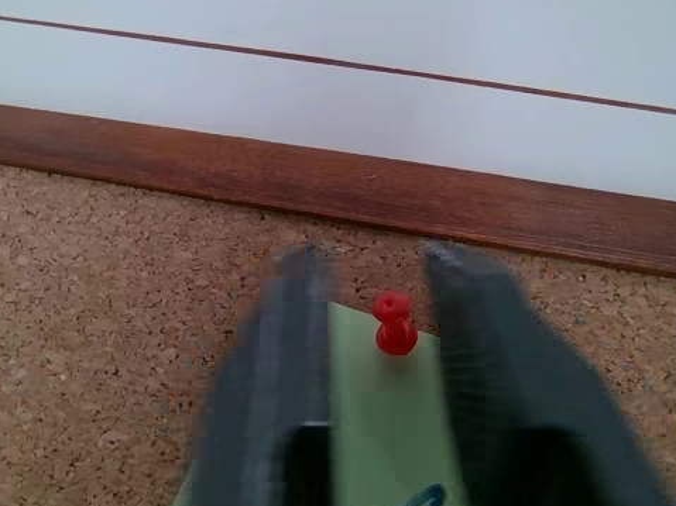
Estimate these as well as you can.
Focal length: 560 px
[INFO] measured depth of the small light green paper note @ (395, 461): 102 mm.
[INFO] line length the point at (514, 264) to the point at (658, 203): 36 mm.
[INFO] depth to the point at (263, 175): 136 mm.
